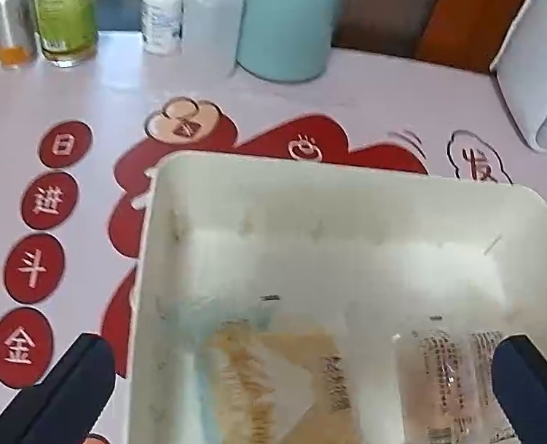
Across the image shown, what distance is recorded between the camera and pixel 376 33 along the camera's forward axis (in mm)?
589

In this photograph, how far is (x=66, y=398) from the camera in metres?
0.082

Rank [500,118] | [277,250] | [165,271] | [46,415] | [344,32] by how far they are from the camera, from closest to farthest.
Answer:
[46,415], [165,271], [277,250], [500,118], [344,32]

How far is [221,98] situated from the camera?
0.465 meters

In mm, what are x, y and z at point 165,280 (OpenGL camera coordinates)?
(-75, -41, -302)

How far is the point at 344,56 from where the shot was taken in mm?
549

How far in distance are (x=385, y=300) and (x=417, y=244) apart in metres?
0.067

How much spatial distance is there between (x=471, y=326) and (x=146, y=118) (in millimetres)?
354

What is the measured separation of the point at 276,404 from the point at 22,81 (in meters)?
0.435

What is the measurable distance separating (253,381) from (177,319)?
0.081 m

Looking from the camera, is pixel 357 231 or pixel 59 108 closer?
pixel 357 231

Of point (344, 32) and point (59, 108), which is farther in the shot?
point (344, 32)

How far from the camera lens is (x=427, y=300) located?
0.359 metres

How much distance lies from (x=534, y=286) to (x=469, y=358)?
0.103m

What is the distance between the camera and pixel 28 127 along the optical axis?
1.319ft

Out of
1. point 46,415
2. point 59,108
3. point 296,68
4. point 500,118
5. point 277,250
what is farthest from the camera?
point 500,118

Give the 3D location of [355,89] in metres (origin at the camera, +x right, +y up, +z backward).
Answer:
(0.096, 0.156, -0.509)

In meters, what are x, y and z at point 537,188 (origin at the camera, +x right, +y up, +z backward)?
(0.316, 0.039, -0.469)

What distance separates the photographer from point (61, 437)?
0.078m

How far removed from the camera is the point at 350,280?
35.9 centimetres

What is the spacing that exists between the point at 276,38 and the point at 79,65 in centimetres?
23.2

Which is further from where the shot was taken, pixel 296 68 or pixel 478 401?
pixel 296 68

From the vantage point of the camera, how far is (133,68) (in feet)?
1.554
